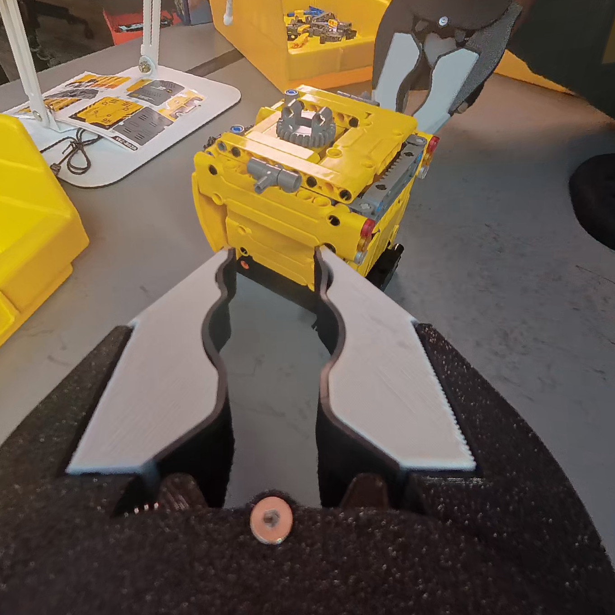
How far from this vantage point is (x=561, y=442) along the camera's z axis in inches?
7.82

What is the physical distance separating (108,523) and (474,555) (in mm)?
52

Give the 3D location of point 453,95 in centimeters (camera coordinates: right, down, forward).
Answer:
(10.7, -15.7, 27.0)

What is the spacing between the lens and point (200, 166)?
0.169 m

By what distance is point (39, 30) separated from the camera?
2.173 meters

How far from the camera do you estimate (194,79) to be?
0.423 meters

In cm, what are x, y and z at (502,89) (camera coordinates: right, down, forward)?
(23.2, -26.3, 44.2)

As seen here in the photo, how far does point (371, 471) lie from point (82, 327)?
0.213 metres

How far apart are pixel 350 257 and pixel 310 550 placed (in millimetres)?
124

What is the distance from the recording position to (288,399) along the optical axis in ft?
0.661

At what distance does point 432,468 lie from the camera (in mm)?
66

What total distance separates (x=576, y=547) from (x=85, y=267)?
28.0 centimetres

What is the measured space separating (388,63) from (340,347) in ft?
0.914

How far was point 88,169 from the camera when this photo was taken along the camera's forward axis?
1.004 ft

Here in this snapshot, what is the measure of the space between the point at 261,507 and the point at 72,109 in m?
0.443

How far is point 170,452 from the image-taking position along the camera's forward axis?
0.065 m

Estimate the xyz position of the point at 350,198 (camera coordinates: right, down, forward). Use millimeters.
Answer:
(17, -45, 149)

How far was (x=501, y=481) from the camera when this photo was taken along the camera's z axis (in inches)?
2.56
